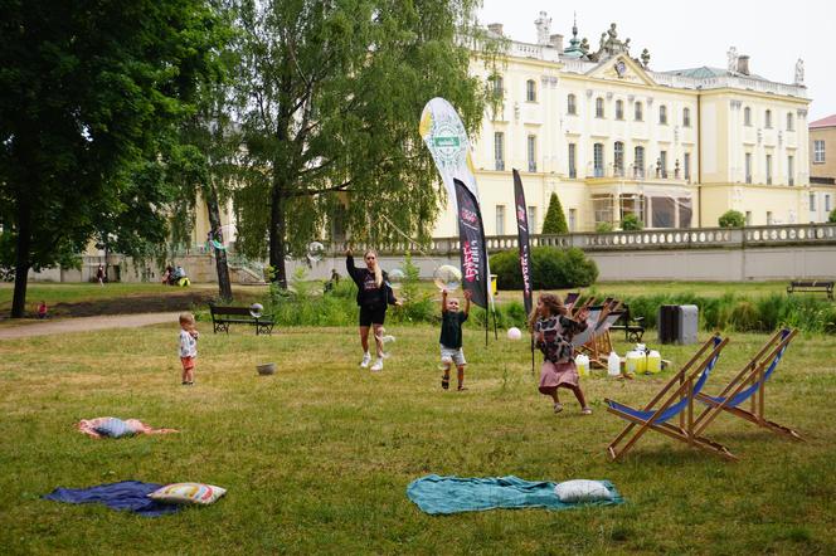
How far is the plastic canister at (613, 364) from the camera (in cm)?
1771.9
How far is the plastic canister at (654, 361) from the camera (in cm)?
1823.4
